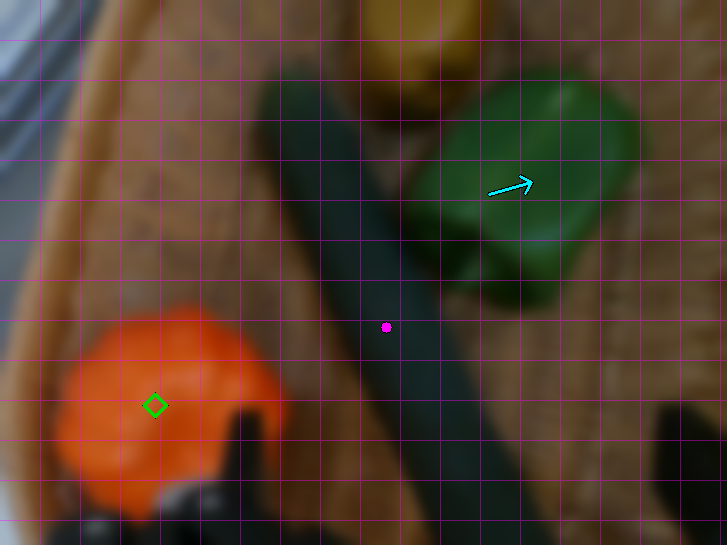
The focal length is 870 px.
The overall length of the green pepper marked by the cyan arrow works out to 8.9 centimetres.
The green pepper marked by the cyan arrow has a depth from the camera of 29.8 centimetres.
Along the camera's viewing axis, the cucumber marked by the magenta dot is 30.4 centimetres out.
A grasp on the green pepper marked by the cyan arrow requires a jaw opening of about 6.0 centimetres.
